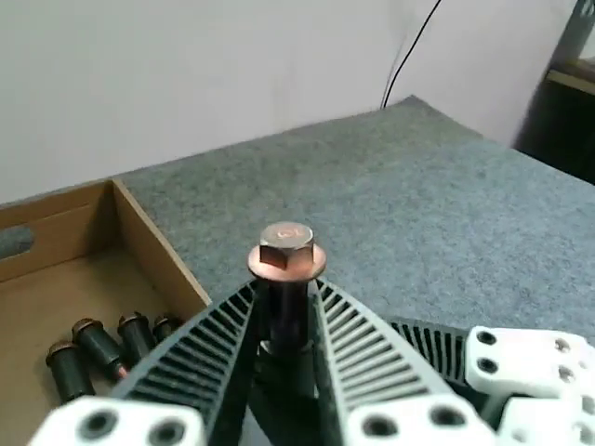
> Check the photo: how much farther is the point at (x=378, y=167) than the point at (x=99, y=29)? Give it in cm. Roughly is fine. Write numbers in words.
seventeen centimetres
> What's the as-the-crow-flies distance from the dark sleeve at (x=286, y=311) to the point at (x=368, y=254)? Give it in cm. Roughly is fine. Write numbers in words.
twenty-eight centimetres
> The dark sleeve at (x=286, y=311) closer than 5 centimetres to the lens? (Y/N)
N
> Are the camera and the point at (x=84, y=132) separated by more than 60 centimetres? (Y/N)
N
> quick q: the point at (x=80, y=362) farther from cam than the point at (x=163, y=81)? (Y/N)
N
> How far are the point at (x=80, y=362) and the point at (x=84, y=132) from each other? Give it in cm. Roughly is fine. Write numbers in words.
twenty-four centimetres
